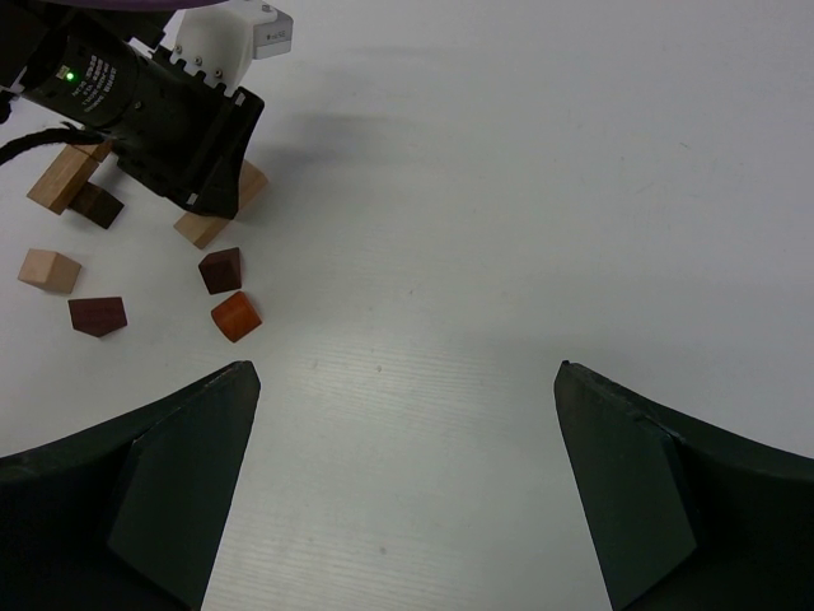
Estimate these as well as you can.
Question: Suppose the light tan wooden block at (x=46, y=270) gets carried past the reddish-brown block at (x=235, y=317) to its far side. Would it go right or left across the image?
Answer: right

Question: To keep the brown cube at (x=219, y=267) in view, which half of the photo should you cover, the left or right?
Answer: right

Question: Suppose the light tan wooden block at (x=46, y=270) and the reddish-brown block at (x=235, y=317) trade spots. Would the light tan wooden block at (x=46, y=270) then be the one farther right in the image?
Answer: yes

